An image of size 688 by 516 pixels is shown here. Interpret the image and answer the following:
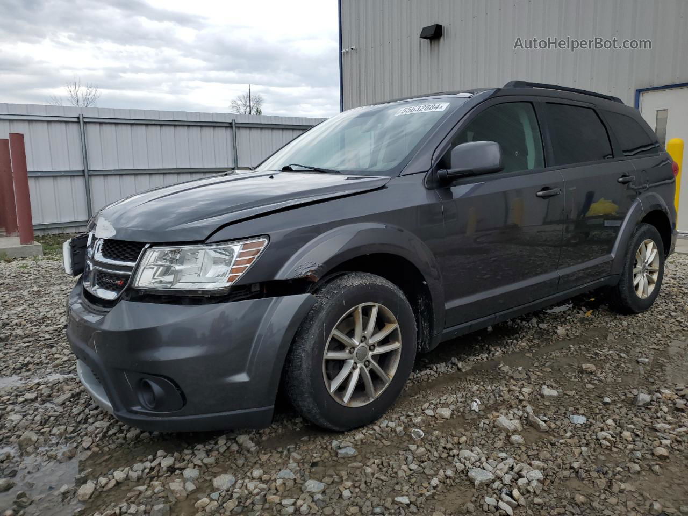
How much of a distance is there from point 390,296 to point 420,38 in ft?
34.1

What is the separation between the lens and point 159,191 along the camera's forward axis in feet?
9.61

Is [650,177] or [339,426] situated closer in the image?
[339,426]

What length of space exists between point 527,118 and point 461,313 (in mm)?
1400

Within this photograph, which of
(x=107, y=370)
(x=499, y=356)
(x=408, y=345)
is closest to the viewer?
(x=107, y=370)

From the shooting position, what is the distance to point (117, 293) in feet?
7.55

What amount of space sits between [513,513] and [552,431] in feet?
2.30

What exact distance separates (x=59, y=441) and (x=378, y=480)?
157 cm

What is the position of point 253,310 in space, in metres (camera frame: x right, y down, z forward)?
(-0.36, 0.21, 2.15)

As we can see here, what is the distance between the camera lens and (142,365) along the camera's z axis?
82.7 inches

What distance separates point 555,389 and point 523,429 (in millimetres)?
553

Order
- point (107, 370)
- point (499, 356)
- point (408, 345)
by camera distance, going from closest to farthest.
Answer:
point (107, 370) < point (408, 345) < point (499, 356)

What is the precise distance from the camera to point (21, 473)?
2334 millimetres

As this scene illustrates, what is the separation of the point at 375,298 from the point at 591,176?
211cm

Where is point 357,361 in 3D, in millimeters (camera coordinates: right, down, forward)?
(64, 484, 2502)

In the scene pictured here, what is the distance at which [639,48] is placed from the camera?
26.6 feet

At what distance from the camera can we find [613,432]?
8.34 feet

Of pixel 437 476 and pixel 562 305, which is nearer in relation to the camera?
pixel 437 476

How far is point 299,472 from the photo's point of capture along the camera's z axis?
89.4 inches

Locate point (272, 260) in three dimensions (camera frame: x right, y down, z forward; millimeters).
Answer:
(-296, 12, 2205)

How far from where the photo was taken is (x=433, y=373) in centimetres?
328

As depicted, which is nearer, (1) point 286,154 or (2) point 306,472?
(2) point 306,472

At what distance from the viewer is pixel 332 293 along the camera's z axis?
2.37 meters
